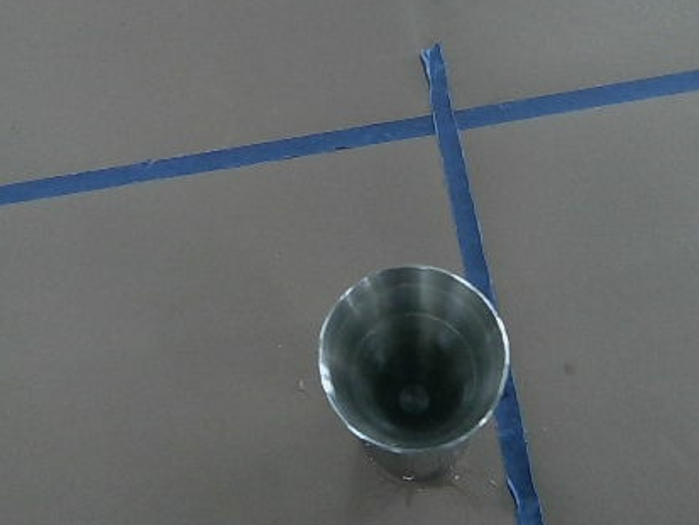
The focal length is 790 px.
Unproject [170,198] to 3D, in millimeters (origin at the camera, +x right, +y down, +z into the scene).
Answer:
(-79, -28, 351)

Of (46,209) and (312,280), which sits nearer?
(312,280)

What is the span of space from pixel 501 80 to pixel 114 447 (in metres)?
0.228

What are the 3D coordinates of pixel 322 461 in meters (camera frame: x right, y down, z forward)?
(-0.010, 0.077, 0.306)

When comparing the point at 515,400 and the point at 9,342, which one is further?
the point at 9,342

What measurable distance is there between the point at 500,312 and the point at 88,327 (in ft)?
0.562

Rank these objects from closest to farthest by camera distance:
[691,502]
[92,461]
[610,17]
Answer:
[691,502] → [92,461] → [610,17]

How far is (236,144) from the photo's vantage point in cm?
35.7

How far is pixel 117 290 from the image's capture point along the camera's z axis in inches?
13.34

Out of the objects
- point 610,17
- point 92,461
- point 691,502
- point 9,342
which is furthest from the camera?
point 610,17

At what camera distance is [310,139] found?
13.93 inches

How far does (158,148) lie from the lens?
1.181 ft

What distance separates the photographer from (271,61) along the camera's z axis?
36.9 centimetres

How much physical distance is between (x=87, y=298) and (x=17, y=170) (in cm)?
7.4

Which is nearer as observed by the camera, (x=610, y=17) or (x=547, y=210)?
(x=547, y=210)

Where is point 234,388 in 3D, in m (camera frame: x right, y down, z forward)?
(-0.046, 0.051, 0.320)

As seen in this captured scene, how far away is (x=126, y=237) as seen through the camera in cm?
34.7

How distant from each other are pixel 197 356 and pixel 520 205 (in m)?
0.149

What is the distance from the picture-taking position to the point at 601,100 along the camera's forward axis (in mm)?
346

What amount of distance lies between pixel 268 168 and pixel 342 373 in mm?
157

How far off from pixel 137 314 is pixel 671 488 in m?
0.222

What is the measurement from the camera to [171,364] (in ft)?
1.068

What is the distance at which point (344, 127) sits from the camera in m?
0.354
